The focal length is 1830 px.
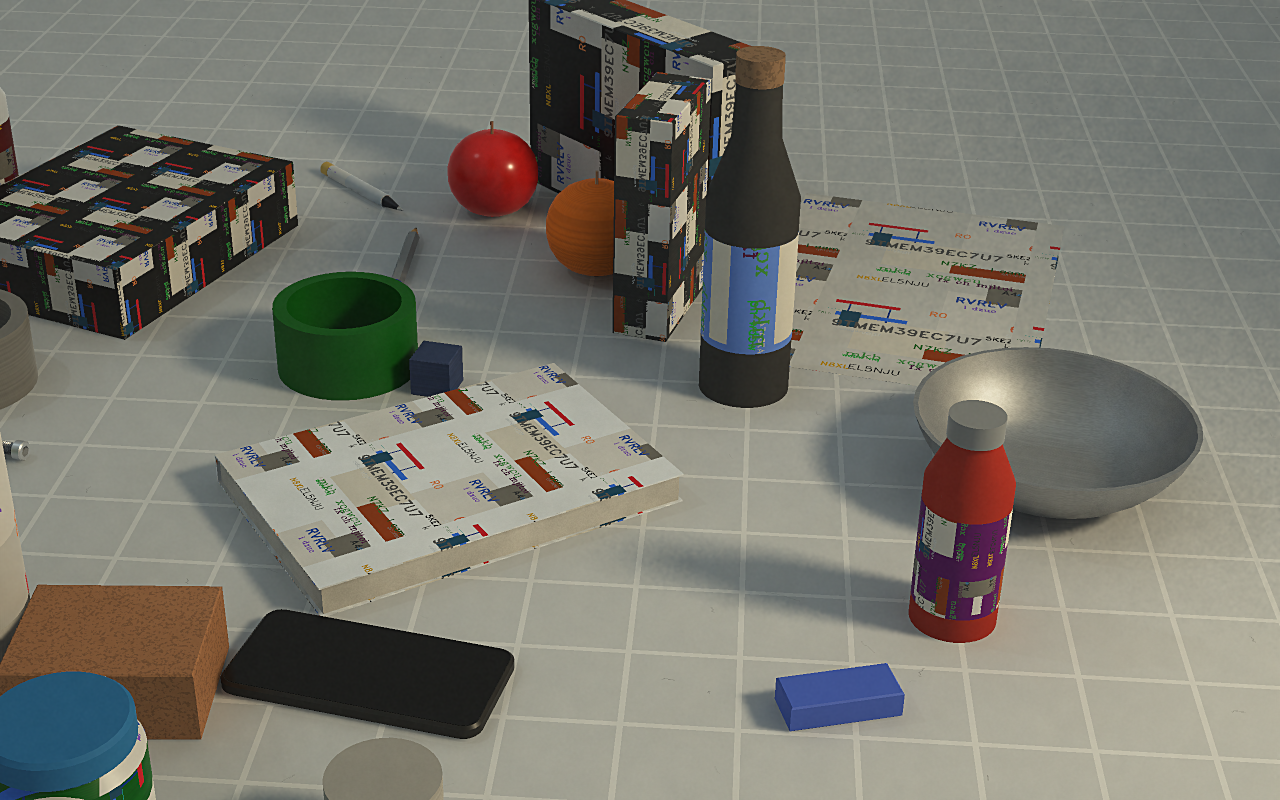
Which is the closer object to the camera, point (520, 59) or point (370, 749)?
point (370, 749)

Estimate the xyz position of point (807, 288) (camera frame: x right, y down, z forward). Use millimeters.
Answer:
(124, -83, 1352)

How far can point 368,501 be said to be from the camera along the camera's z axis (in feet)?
3.465

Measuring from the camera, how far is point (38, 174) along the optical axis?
137.2cm

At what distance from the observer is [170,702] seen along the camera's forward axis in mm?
890

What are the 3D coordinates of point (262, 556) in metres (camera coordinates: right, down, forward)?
(-0.215, 0.089, 1.040)

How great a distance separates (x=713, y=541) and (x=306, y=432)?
26.2 centimetres

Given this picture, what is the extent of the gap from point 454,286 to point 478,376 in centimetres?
13.8

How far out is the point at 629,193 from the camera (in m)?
1.228

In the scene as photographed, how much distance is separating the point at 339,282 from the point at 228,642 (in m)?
0.351

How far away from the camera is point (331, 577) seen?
99.0 centimetres

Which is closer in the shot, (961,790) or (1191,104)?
(961,790)

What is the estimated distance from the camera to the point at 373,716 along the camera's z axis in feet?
2.994

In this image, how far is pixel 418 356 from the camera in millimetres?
1193

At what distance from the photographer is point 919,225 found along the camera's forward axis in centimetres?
145.4

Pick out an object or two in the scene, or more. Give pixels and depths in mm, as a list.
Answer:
- bottle (963, 527): 946 mm

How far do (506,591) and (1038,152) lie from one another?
30.93 inches

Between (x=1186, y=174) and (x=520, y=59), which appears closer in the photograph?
(x=1186, y=174)
